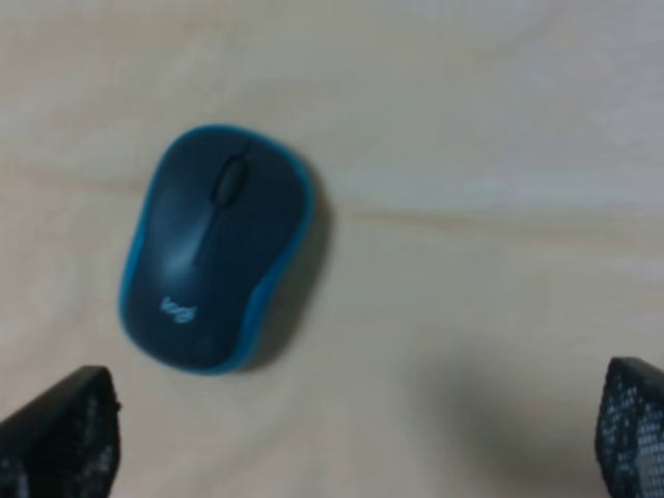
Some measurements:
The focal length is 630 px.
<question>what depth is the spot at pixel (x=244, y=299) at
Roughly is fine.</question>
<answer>9 inches</answer>
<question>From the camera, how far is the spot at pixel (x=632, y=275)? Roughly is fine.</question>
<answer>10 inches</answer>
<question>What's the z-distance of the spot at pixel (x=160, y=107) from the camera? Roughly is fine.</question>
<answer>10 inches</answer>
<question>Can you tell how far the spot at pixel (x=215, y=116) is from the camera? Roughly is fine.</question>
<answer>10 inches</answer>
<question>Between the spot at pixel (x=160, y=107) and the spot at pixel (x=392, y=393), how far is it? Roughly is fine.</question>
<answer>6 inches</answer>
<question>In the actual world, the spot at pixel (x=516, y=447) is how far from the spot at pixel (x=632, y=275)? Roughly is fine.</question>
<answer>3 inches</answer>
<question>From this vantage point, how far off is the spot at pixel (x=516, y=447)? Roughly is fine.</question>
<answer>10 inches</answer>
